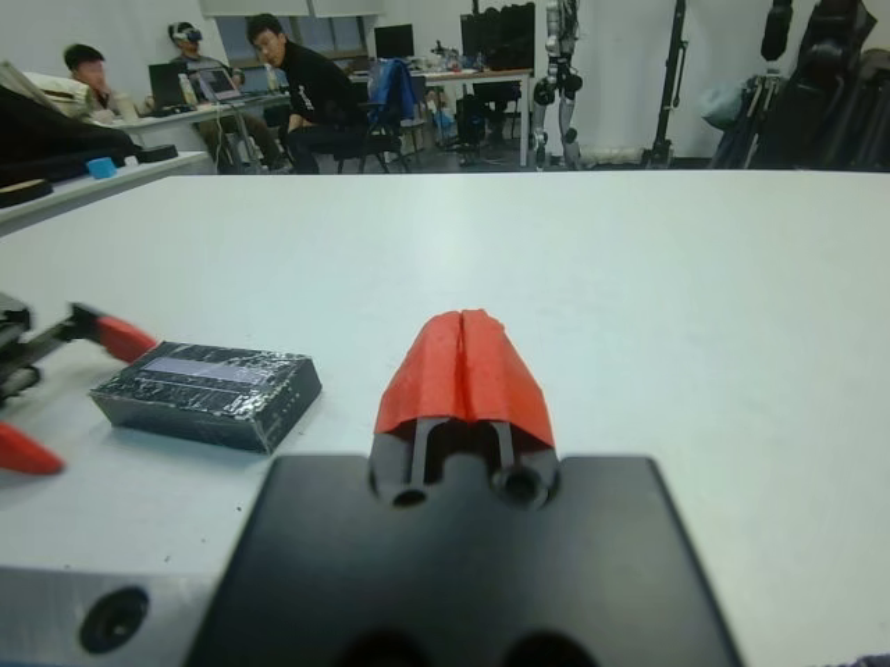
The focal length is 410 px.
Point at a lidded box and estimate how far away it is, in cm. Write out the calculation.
Location: (209, 391)
Opposite edges: (102, 383), (307, 407)
Apparent span = sqrt((307 - 102)**2 + (407 - 383)**2) = 206 px
Real span ~ 12.2 cm
Distance = focal length * real span / apparent span = 410 * 12.2 / 206 = 24.3 cm
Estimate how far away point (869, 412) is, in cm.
21.0
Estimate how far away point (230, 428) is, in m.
0.21
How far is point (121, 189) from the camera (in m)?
0.99
